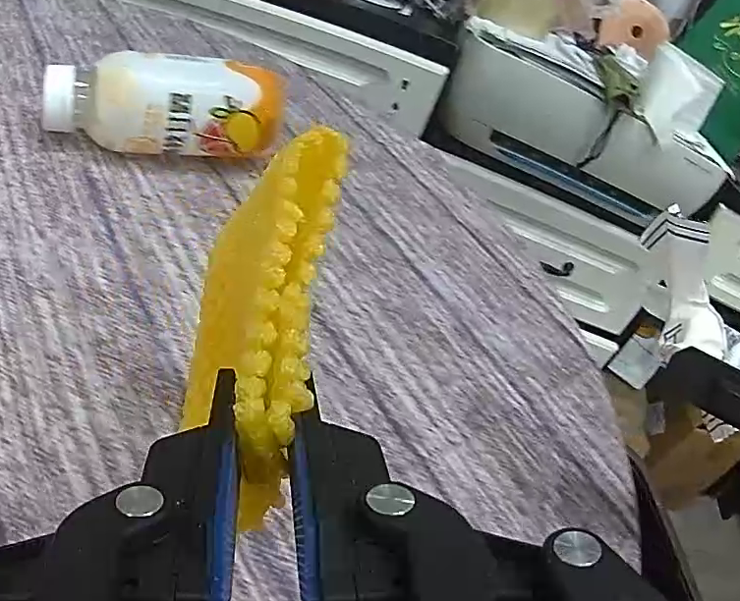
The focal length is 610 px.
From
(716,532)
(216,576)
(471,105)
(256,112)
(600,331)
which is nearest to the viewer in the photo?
(216,576)

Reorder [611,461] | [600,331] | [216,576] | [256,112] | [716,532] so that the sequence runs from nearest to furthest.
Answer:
[216,576], [611,461], [256,112], [600,331], [716,532]

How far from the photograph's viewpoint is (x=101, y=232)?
280 mm

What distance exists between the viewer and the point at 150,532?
0.232 ft

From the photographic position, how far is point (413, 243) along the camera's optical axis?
386mm

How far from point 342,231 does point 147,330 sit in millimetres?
151

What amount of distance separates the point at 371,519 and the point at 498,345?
0.276m

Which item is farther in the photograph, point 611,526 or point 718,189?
point 718,189

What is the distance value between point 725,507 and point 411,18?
1.489 meters

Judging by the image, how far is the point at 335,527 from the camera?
77 mm

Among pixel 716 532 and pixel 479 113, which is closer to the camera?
pixel 479 113

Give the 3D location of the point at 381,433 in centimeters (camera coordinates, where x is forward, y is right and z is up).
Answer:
(26.1, 0.6, -5.8)

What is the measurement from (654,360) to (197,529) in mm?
1272

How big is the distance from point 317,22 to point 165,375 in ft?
1.907

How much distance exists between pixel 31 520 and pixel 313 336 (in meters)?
0.158

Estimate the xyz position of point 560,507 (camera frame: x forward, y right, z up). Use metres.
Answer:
(0.267, 0.093, -0.099)

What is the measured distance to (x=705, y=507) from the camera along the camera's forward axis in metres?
1.386

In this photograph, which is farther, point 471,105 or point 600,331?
point 600,331

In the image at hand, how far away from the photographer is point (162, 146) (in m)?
0.327

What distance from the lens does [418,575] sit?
66mm

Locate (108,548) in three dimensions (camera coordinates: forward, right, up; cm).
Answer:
(6.4, -3.0, -3.1)

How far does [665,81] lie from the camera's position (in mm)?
676

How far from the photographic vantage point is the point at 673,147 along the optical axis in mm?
703
